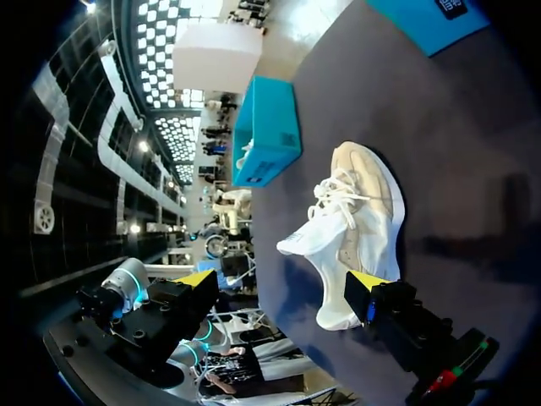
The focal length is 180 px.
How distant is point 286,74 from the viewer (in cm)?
240.9

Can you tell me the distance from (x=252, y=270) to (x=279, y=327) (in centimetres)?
222.2

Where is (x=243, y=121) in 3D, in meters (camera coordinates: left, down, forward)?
(0.177, -0.389, 0.722)

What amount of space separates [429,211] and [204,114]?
323.23 inches

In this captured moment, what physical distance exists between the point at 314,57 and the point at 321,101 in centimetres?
18.1

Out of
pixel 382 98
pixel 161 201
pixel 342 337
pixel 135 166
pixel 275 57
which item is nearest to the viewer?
pixel 382 98

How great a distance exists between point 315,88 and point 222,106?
7295 millimetres

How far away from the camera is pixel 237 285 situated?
9.159 ft

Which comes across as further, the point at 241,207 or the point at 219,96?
the point at 219,96

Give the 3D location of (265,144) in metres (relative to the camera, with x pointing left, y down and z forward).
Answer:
(0.045, -0.165, 0.441)

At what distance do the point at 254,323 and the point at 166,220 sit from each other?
644.7 cm

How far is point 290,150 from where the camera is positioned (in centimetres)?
47.2

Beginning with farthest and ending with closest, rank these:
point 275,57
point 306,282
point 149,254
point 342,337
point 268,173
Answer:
1. point 149,254
2. point 275,57
3. point 268,173
4. point 306,282
5. point 342,337

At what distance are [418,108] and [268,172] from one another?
507 mm

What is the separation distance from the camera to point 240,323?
118.03 inches

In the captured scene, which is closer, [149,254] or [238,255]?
[238,255]

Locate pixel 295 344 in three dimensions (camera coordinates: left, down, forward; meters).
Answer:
(-0.048, 0.498, 0.508)

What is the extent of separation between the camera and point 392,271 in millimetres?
205

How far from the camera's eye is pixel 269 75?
3147mm

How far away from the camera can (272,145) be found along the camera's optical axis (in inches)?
17.67

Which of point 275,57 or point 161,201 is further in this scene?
point 161,201

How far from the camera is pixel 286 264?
582mm

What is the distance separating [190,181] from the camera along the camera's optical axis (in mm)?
7362
